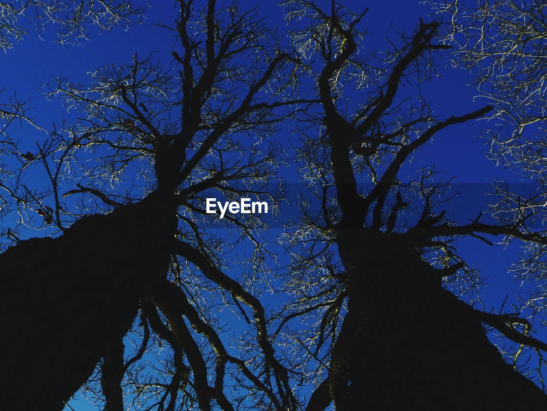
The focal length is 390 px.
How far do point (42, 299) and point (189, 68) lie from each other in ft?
14.5

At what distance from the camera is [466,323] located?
2.96 meters

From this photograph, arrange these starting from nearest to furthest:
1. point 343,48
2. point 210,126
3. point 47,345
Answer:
point 47,345 < point 210,126 < point 343,48

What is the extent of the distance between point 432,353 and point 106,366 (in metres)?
3.65

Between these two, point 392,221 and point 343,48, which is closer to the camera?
point 392,221

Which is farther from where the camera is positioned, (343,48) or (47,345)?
(343,48)

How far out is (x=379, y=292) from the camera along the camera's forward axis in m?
3.37

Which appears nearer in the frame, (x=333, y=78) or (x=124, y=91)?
(x=124, y=91)

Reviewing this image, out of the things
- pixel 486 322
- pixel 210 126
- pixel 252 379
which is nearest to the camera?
pixel 486 322

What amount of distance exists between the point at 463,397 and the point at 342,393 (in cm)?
137

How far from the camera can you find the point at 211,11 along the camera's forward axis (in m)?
5.80

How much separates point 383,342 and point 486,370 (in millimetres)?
709

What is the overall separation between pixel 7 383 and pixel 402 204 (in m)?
3.98

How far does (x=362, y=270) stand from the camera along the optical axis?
3.79 m

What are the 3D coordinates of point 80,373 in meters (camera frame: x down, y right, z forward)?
(1.16, -1.33, 2.70)

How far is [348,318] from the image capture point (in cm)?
454

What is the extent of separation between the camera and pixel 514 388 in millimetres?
2197

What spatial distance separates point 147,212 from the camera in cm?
394

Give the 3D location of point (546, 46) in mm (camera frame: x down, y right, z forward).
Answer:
(-2075, 3556, 5117)

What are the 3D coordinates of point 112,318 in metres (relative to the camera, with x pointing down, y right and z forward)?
(0.85, -1.21, 2.95)

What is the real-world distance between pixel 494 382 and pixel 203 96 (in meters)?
5.18

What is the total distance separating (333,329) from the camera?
5402 mm

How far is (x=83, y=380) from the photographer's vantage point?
2.79m
